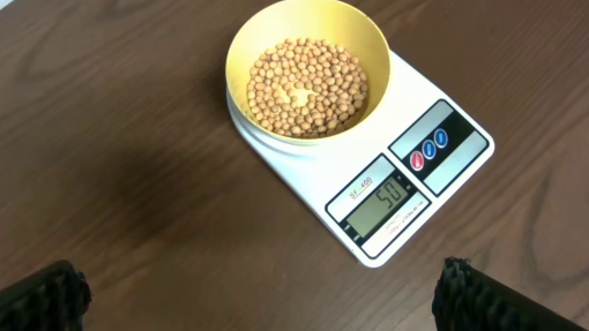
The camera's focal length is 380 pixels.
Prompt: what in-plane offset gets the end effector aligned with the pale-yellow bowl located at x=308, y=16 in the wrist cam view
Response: Right 3.7 cm, up 3.8 cm.

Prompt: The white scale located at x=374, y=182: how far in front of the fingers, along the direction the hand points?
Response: 19.0 cm.

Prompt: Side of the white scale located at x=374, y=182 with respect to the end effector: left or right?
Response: Right.

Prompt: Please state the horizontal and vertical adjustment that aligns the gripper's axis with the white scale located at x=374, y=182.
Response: Right 8.9 cm, down 8.1 cm.

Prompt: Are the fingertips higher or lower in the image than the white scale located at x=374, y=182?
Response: Lower.

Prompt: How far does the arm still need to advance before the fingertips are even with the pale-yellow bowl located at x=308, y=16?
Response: 25.6 cm.

